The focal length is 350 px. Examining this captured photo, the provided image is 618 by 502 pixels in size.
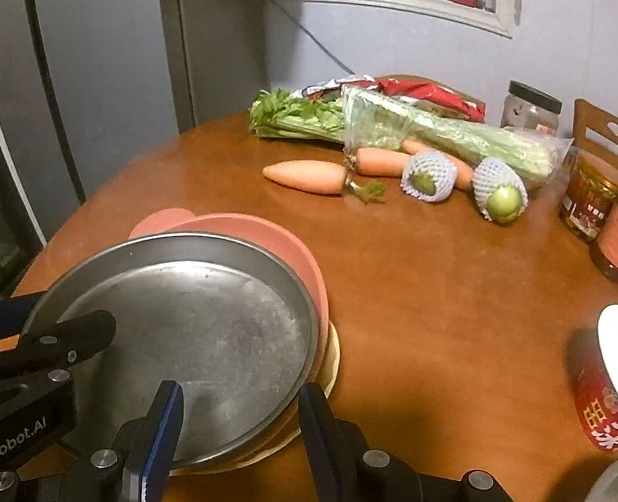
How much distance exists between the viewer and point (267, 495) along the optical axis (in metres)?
0.139

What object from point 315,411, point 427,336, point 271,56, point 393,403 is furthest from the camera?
point 271,56

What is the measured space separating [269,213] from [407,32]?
117.6 cm

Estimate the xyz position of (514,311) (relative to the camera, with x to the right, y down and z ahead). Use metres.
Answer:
(0.170, 0.042, 0.252)

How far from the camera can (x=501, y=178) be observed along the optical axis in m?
0.324

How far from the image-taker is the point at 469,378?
0.664ft

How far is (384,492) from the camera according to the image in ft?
0.200

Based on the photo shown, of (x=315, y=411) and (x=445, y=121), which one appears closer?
(x=315, y=411)

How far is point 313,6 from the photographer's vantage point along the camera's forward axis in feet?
3.639

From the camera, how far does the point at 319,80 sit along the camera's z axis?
130.2cm

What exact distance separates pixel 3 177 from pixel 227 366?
5.390 feet

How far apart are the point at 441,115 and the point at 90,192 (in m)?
1.104

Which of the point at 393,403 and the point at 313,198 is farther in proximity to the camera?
the point at 313,198

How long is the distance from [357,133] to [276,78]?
1.083 metres

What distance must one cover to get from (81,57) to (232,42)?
46.8cm

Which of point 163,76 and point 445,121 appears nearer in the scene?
point 445,121

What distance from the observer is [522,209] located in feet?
1.100

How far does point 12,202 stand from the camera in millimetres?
1182

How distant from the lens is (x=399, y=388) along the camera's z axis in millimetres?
194

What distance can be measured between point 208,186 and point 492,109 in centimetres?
126.9

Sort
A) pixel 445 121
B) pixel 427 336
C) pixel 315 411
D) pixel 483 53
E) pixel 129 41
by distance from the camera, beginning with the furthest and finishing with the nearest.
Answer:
pixel 483 53 > pixel 129 41 > pixel 445 121 > pixel 427 336 > pixel 315 411

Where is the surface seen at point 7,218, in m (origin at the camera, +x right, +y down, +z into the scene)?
(-1.407, -0.216, 1.235)

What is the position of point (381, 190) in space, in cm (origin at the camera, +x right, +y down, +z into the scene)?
(7.1, -5.9, 33.8)
